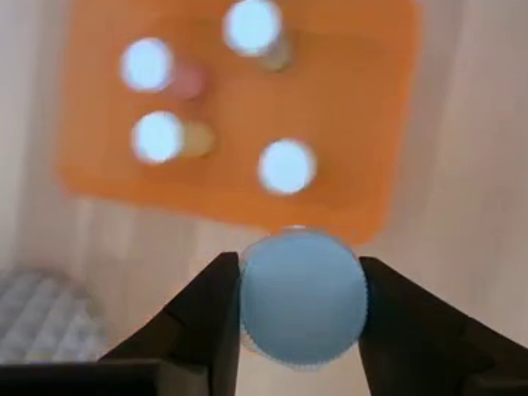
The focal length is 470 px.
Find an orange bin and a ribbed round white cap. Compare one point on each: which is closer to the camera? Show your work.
Orange bin: pixel (332, 102), depth ≈ 29.2 cm
Ribbed round white cap: pixel (157, 130), depth ≈ 25.2 cm
Compare the depths: 25.2 < 29.2
Closer to the camera: ribbed round white cap
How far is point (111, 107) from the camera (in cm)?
29.5
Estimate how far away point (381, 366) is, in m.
0.084
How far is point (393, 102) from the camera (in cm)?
28.3
